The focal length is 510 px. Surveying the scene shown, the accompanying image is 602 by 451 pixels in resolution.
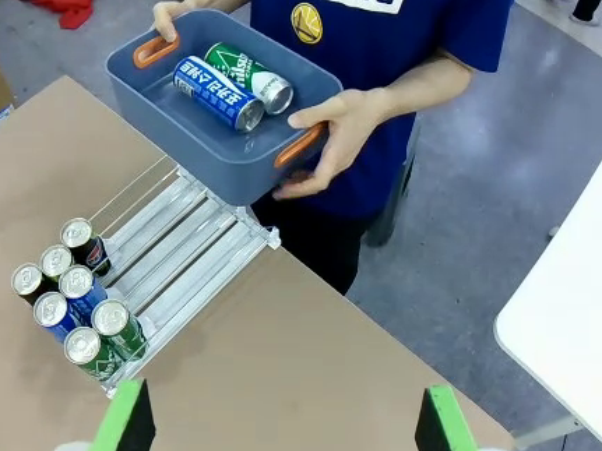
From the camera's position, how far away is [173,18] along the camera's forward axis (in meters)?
0.678

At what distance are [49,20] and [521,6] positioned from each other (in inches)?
113.88

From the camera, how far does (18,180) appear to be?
0.904 meters

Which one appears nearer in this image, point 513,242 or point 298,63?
point 298,63

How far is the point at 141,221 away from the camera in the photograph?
862 millimetres

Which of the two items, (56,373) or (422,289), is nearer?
(56,373)

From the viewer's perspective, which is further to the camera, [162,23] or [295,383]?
[295,383]

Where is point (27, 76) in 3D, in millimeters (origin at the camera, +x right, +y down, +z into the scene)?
(-1405, -800, 2268)

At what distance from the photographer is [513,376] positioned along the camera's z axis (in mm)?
1642

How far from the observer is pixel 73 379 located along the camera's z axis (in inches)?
28.10

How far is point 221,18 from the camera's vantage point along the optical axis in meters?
0.683

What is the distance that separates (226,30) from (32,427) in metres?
0.678

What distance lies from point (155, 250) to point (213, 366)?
0.745ft

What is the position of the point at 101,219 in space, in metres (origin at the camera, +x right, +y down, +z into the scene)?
(-0.362, -0.013, 0.865)

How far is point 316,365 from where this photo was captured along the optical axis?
749 millimetres

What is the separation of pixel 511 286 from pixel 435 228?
0.381m

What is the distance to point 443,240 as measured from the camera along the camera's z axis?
6.258 ft

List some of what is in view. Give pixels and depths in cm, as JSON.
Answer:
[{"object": "green can", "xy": [249, 73], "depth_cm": 66.3}, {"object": "blue-and-white can", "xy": [219, 94], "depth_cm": 63.2}]
